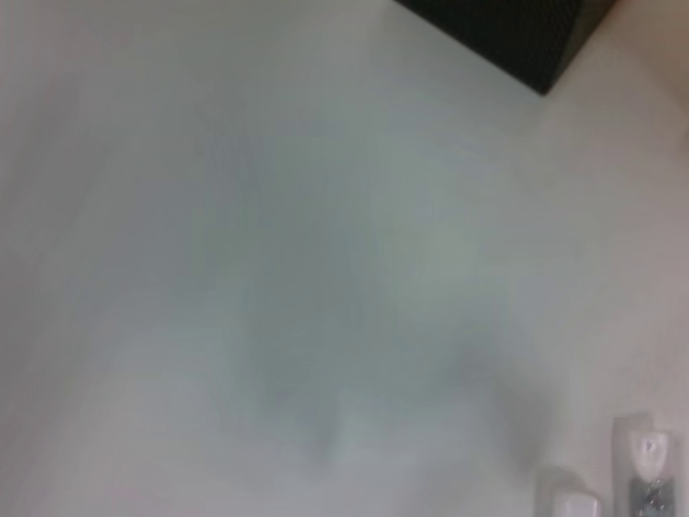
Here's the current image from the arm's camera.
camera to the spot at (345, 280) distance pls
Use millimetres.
247 millimeters.
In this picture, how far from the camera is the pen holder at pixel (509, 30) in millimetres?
218 millimeters.
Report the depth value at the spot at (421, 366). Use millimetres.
240 millimeters.
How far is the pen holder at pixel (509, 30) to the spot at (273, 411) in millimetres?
157 millimeters.
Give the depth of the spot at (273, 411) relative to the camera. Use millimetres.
248 millimeters.
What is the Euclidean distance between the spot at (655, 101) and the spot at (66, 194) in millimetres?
225 millimeters.
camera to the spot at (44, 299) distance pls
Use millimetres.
267 millimeters.
